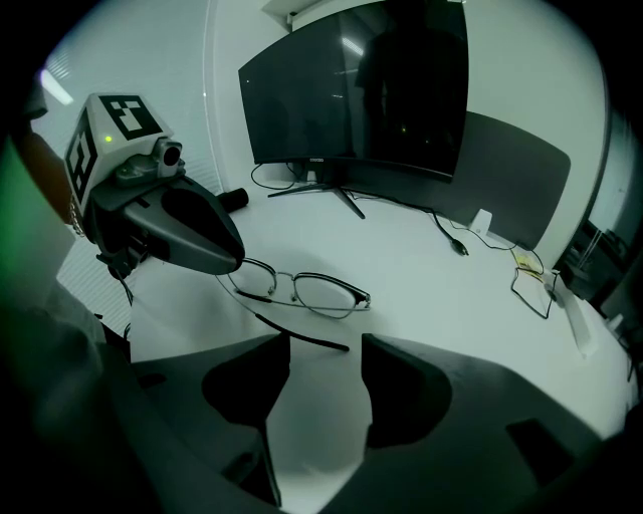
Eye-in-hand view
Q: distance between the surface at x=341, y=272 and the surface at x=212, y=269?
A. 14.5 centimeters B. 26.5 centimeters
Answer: A.
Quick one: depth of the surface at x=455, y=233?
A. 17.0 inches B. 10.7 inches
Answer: B.
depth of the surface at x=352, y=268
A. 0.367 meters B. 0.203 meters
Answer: B.
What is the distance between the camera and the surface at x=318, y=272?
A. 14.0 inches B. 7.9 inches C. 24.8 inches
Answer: B.
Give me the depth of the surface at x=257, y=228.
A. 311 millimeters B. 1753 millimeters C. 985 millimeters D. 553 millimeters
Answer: A.
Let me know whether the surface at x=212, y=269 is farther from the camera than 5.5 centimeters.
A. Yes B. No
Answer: A.
